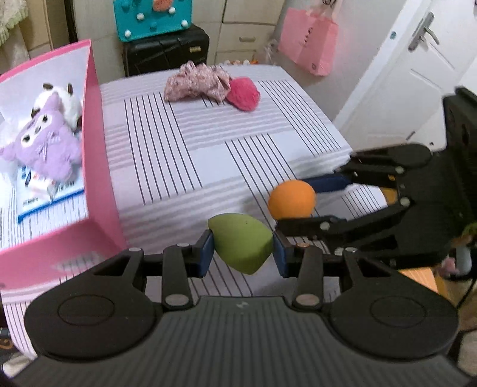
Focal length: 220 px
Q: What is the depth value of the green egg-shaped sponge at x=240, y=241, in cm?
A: about 13.5 centimeters
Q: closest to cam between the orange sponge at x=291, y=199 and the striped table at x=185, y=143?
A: the orange sponge
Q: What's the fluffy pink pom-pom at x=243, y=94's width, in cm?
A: about 4.9 centimeters
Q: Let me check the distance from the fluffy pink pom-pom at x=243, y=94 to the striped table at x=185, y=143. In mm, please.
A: about 119 millimeters
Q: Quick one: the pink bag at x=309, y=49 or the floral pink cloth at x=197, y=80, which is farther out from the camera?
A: the pink bag
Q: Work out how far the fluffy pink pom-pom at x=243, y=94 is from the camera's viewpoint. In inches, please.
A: about 12.6 inches
